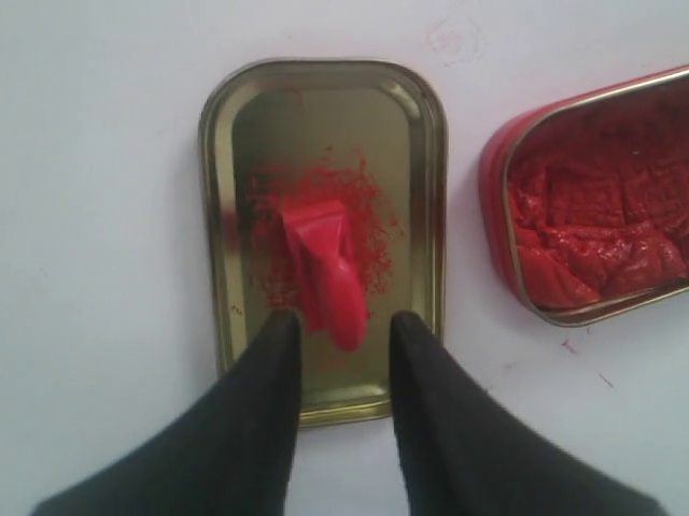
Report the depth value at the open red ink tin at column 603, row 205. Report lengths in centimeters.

21.7cm.

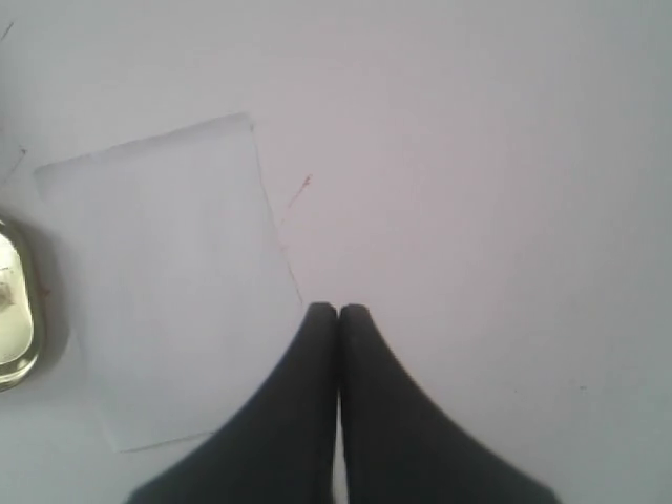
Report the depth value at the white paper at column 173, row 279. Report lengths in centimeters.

24.8cm.

